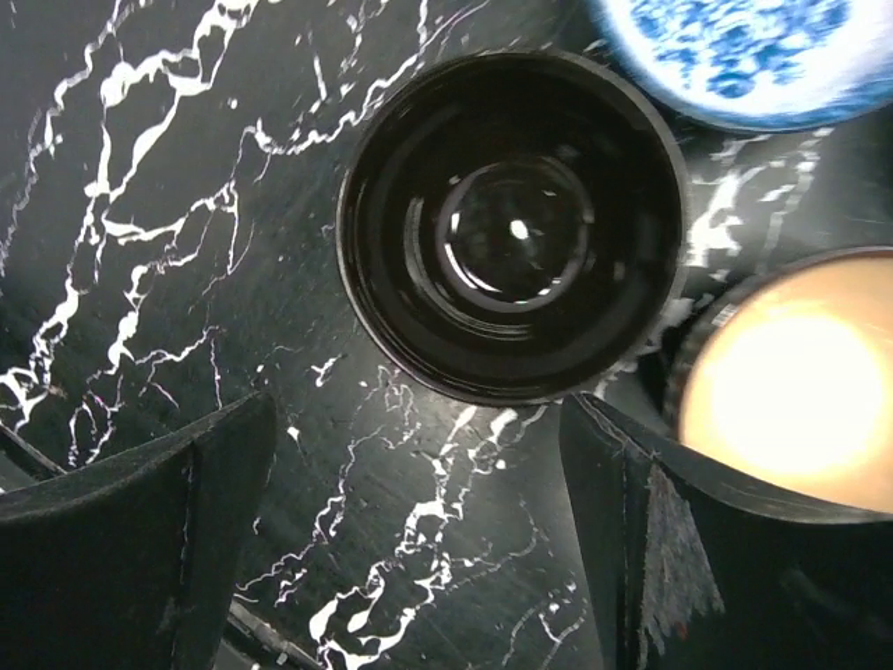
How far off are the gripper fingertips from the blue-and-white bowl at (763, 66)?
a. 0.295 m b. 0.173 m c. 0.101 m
b

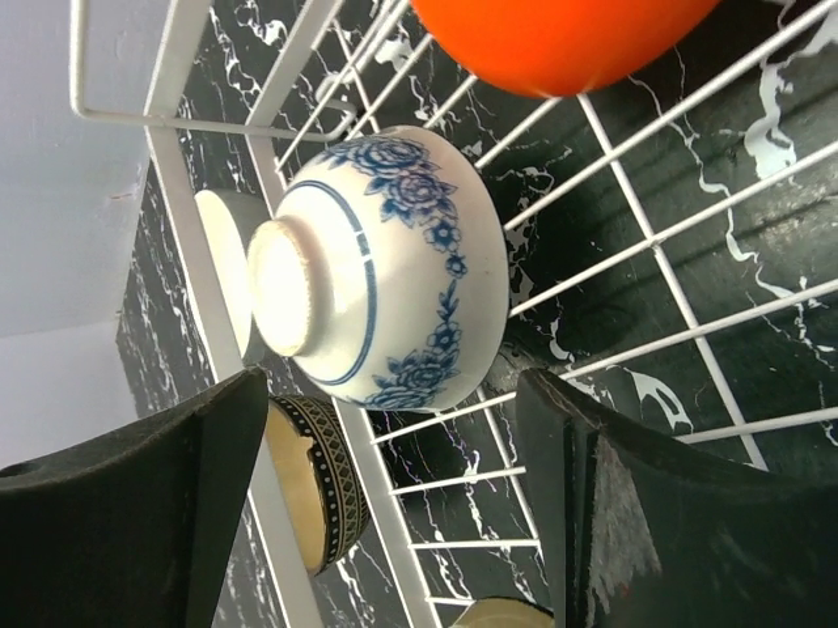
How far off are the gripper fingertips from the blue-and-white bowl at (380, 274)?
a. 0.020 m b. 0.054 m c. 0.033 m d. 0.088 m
c

